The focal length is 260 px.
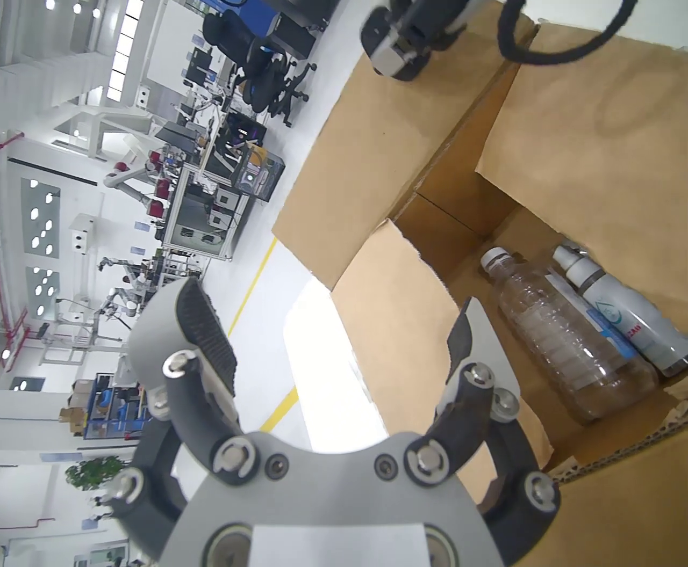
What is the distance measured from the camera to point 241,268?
10.339 feet

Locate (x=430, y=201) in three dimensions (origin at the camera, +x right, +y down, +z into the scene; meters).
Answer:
(0.095, -0.083, 0.254)

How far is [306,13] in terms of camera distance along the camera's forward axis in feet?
8.244

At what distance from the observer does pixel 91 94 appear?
5523 millimetres

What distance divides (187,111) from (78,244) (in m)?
4.026

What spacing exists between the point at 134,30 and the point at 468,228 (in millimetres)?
8539

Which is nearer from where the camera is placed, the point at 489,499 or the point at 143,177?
the point at 489,499

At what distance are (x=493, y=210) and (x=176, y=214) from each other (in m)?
3.557

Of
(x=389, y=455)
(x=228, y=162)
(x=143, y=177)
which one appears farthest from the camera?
(x=143, y=177)

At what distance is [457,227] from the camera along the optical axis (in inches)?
11.23

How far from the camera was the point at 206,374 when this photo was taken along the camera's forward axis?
83 millimetres

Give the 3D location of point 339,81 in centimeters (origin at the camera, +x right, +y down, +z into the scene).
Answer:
(4.2, -171.4, 210.3)

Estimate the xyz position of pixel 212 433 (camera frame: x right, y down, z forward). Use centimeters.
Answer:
(-3.2, 3.9, 6.5)

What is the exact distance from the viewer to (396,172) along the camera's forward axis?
0.250m

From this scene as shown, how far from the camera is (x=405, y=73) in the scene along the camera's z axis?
20.6 cm

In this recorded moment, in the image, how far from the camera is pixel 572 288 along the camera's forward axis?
22.9cm

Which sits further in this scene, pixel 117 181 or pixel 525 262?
pixel 117 181

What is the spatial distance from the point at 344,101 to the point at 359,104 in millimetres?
19

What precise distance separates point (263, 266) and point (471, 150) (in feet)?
8.339

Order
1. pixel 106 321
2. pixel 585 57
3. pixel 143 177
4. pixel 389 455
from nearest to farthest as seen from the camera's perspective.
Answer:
pixel 389 455 → pixel 585 57 → pixel 143 177 → pixel 106 321

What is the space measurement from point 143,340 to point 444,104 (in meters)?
0.271

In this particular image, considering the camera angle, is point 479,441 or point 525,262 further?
point 525,262

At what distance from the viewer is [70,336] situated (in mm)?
4241
